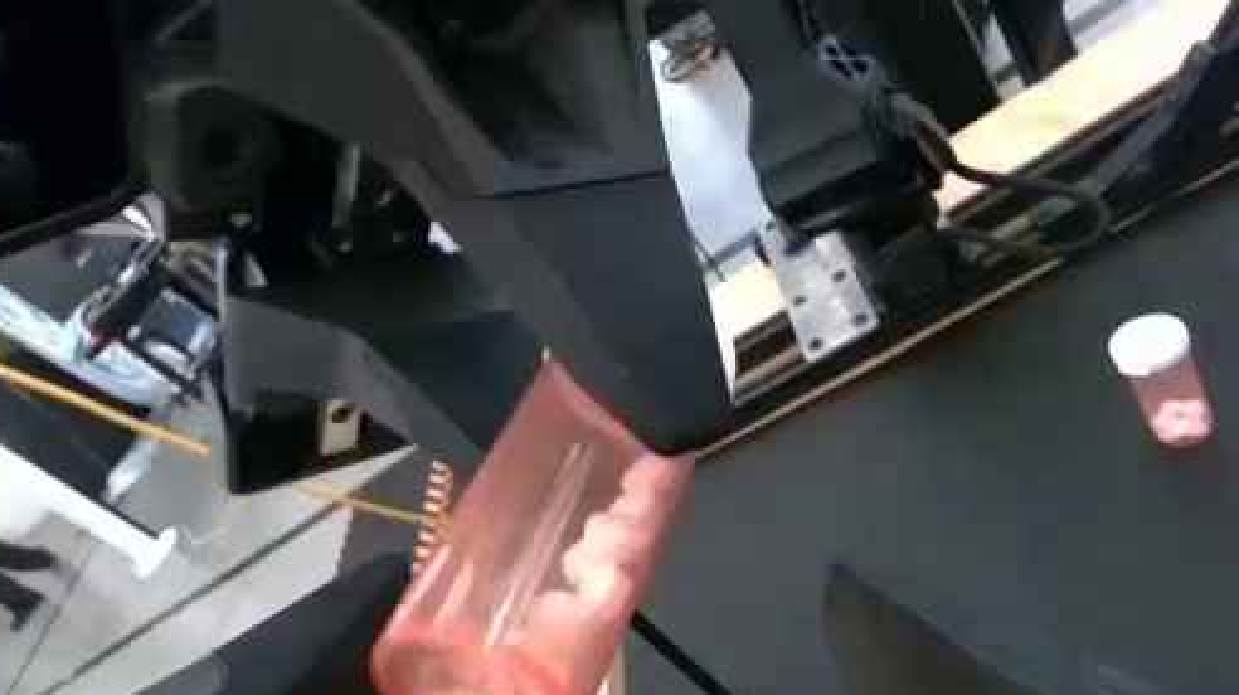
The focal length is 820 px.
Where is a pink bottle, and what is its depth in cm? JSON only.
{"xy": [492, 658], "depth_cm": 8.0}
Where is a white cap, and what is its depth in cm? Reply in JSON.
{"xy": [1152, 338], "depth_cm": 33.5}
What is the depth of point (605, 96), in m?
0.106
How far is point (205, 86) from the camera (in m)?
0.130
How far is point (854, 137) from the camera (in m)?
0.442
